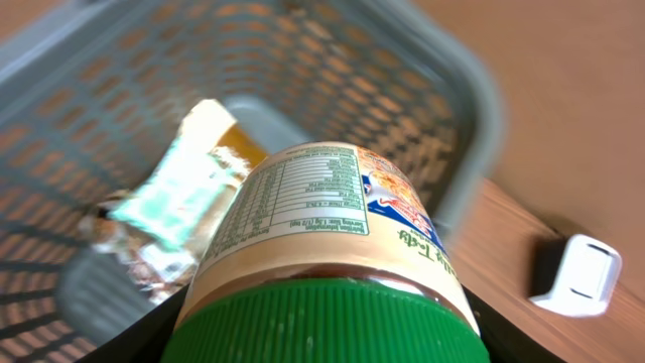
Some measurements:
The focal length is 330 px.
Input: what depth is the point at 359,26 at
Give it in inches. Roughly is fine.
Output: 12 inches or so.
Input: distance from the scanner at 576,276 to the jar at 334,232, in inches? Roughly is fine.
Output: It comes to 24 inches.
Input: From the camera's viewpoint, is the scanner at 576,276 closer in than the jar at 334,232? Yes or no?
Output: no
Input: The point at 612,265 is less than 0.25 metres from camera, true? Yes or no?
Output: no
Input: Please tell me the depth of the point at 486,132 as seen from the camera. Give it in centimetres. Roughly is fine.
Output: The point at 486,132 sits about 26 centimetres away.
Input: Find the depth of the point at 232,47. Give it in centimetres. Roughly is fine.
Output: 38 centimetres.
